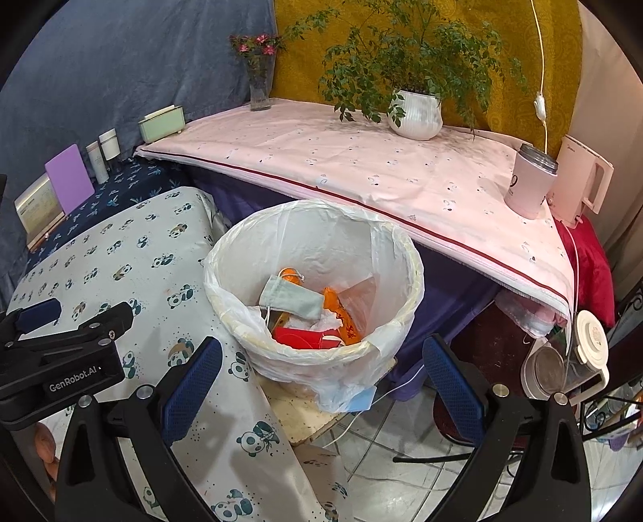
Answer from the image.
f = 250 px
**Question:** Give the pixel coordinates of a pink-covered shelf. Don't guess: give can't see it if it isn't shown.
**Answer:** column 361, row 168

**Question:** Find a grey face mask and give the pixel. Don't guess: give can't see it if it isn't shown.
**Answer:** column 291, row 299

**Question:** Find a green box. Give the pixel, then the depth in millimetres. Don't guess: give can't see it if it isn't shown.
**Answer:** column 160, row 124, 692 millimeters

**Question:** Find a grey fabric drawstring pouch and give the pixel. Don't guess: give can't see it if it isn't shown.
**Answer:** can't see it

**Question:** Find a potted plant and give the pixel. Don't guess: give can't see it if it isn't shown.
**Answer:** column 416, row 114

